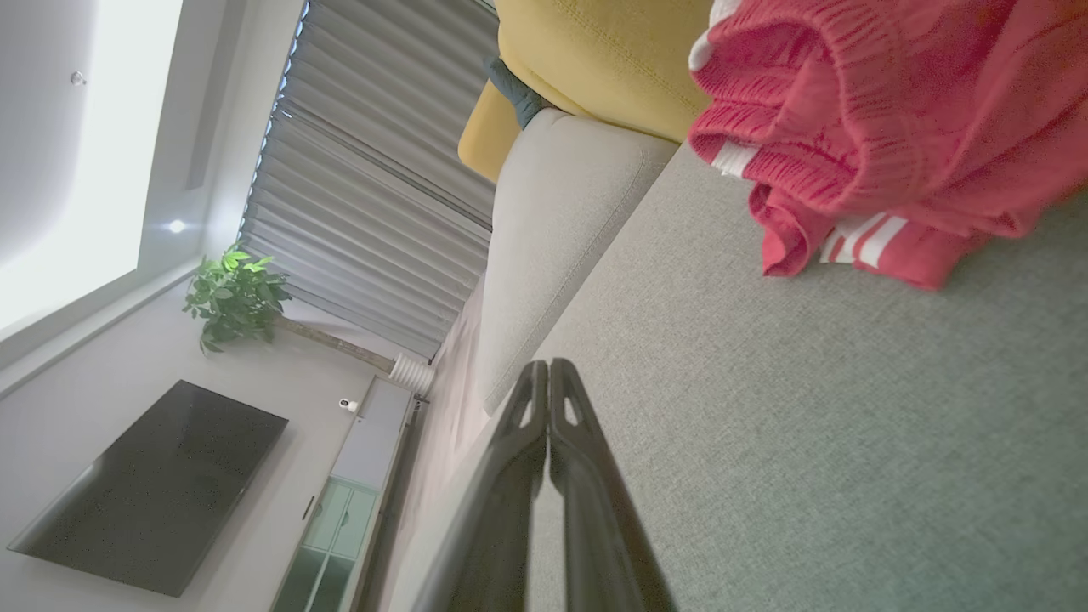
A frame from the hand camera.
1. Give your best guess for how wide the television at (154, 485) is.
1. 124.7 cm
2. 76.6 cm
2
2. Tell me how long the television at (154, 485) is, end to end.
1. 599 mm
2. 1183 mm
2
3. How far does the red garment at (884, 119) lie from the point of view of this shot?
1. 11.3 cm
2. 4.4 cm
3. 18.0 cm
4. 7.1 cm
1
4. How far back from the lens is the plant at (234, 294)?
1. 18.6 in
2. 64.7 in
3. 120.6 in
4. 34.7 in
3
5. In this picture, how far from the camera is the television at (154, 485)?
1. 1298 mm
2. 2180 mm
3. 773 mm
2
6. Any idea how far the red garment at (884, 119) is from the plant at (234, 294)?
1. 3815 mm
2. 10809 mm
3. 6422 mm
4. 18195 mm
1
